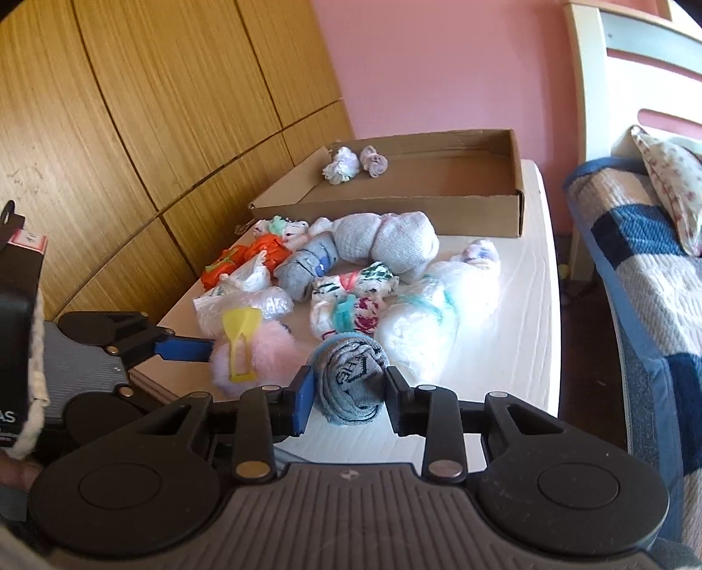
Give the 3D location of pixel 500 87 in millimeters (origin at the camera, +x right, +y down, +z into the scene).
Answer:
(369, -527, 616)

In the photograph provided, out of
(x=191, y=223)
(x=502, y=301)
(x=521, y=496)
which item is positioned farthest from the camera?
(x=191, y=223)

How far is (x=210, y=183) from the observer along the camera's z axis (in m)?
0.46

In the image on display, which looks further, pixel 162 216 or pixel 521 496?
pixel 162 216

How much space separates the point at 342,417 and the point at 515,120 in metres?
0.85

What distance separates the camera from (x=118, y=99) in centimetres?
28.1

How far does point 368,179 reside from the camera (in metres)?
0.42

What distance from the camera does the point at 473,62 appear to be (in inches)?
23.49

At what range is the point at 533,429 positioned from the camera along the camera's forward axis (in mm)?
71

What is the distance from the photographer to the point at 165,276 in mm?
406

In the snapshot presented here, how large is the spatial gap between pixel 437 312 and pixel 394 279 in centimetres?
6.2

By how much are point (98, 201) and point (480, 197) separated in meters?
0.42

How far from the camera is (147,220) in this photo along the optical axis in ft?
1.21

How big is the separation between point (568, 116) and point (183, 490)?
928 millimetres

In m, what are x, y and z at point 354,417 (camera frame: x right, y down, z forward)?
(0.001, 0.046, 0.123)

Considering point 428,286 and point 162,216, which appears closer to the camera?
point 428,286

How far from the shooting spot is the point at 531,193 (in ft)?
1.03
